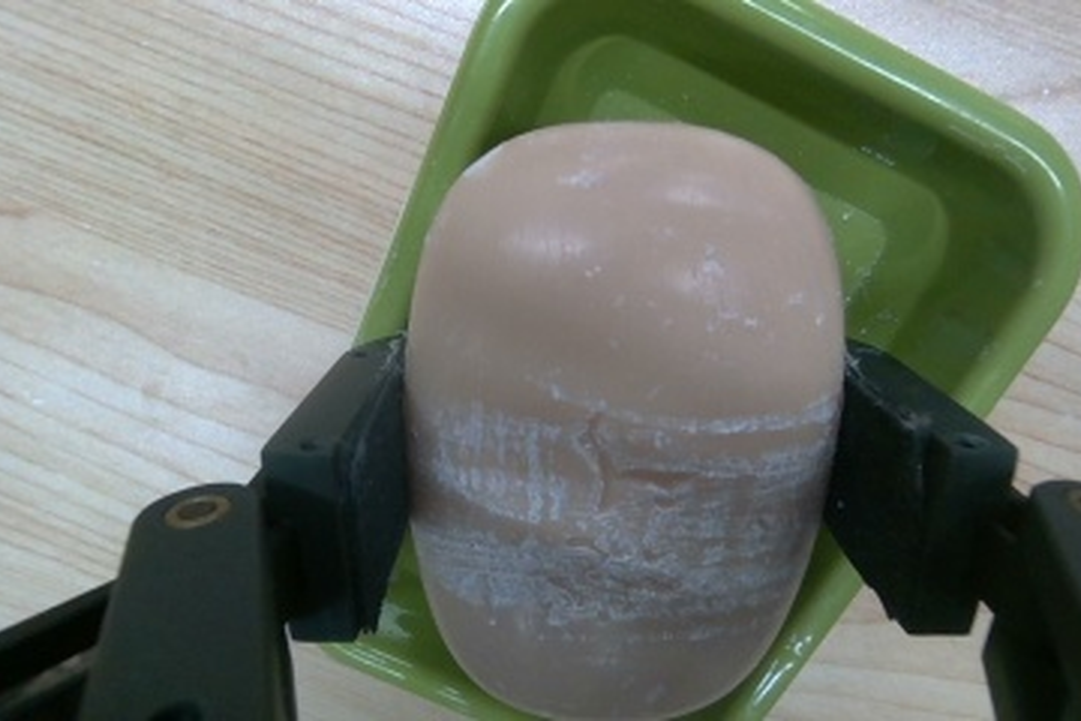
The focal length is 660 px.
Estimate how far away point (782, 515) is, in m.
0.08
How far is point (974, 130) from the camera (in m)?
0.08
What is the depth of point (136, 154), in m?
0.13
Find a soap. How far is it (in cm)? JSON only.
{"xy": [623, 349], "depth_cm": 7.1}
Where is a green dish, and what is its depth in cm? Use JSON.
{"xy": [941, 178], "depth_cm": 9.8}
